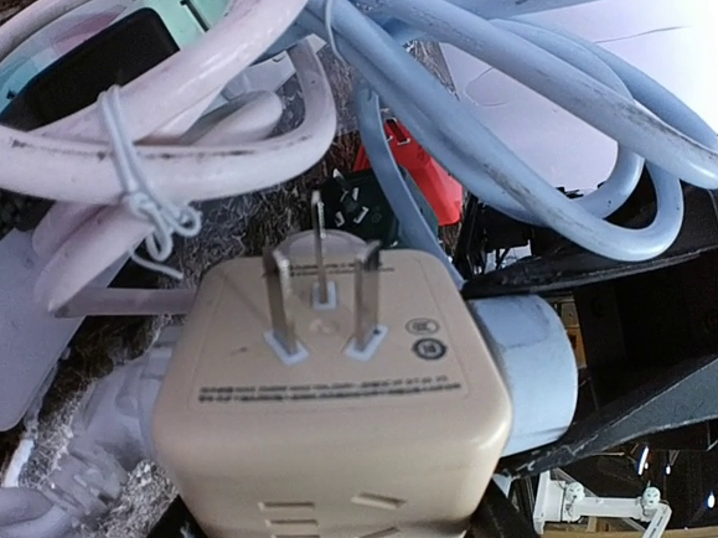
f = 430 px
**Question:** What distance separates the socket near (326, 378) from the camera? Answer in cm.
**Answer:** I'd say 6.1 centimeters.

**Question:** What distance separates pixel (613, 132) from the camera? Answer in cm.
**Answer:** I'd say 6.3 centimeters.

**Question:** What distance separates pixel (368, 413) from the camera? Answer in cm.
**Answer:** I'd say 5.5 centimeters.

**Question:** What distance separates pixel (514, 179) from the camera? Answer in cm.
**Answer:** I'd say 7.5 centimeters.

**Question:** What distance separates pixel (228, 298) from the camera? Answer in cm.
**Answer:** I'd say 7.7 centimeters.

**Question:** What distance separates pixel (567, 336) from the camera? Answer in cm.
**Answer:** I'd say 7.8 centimeters.

